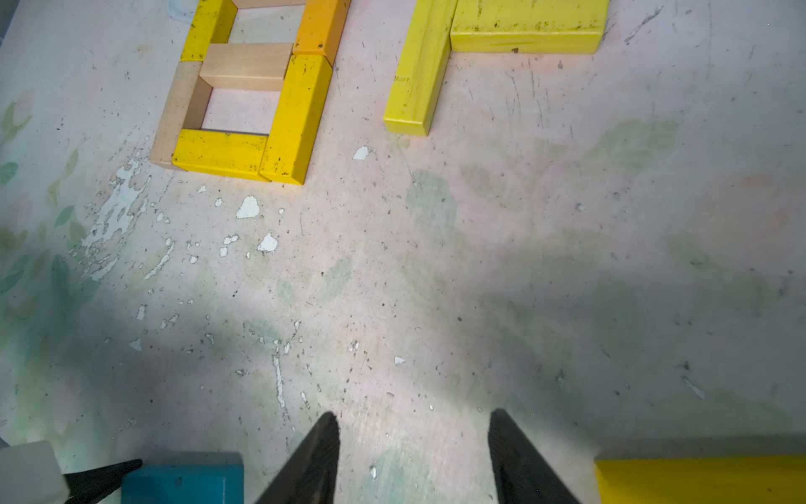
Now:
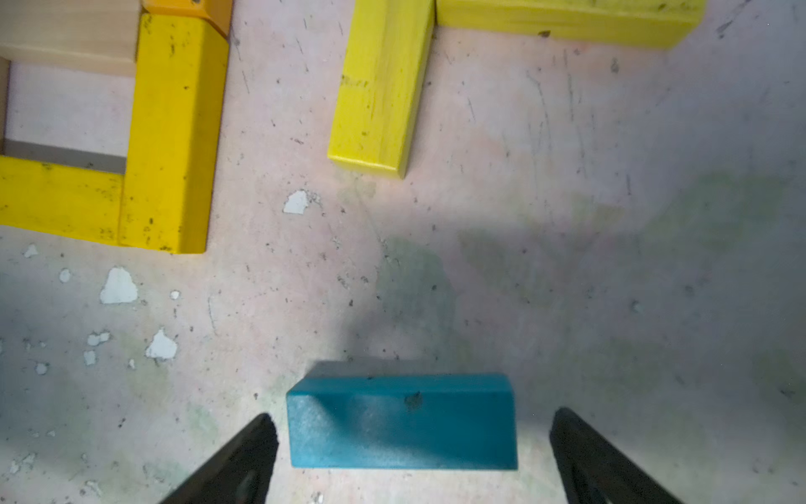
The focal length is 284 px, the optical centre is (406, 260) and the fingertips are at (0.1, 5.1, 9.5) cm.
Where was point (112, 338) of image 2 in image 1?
[239, 239]
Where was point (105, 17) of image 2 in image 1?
[272, 58]
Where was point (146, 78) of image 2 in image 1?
[288, 86]
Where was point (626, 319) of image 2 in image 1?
[573, 215]
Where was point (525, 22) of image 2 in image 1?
[502, 44]
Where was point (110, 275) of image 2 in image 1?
[244, 201]
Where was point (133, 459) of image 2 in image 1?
[238, 318]
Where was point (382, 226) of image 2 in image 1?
[412, 164]
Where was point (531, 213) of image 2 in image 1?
[507, 152]
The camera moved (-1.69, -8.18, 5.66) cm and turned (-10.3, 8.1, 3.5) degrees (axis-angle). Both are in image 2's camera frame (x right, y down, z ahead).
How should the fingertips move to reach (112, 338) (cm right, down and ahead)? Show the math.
Match in image 1: (239, 239)
Lens distortion: small
With the camera's turn undone = (239, 239) rotated by (10.3, -8.1, -3.5) degrees = (171, 194)
Parallax in y = 194 - 338 = -144 px
Pixels from centre = 194 - 260 = -66 px
Depth = (focal length * move down - pixels from centre * move ahead) / parallax = (284 * (-8.18) - (-66) * 5.66) / (-144) = (-2323.12 - (-373.56)) / (-144) = -1949.56 / (-144) = 13.5 cm
Right of the camera ~ -14.1 cm
Down from the camera ~ 3.4 cm
From the fingertips = (right, down, depth) - fingertips = (-14.1, 3.4, 13.5) - (0.1, 5.1, 9.5) = (-14.2, -1.7, 4.0) cm
Would closing now pinch that exact spot? no
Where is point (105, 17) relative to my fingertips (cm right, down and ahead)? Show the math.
Match in image 1: (272, 58)
Lens distortion: small
With the camera's turn undone = (272, 58) rotated by (10.3, -8.1, -3.5) degrees = (171, -45)
Parallax in x = 171 - 105 = 66 px
Pixels from centre = 171 - 406 = -235 px
Depth = (focal length * move right - pixels from centre * move ahead) / parallax = (284 * (-1.69) - (-235) * 5.66) / 66 = (-479.96 - (-1330.1)) / 66 = 850.14 / 66 = 12.9 cm
Right of the camera ~ -13.7 cm
Down from the camera ~ -10.4 cm
From the fingertips = (right, down, depth) - fingertips = (-13.7, -10.4, 12.9) - (0.1, 5.1, 9.5) = (-13.8, -15.5, 3.4) cm
Would closing now pinch that exact spot? no
